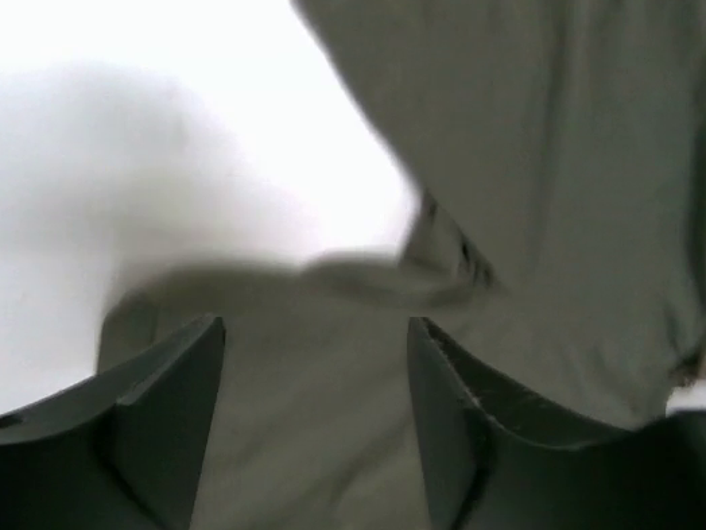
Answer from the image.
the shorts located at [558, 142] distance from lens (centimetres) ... 32.2
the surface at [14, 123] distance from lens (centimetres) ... 21.3
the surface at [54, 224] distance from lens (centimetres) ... 23.6
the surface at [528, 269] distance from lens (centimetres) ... 35.1
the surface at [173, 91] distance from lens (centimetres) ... 23.1
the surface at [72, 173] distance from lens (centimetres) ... 23.0
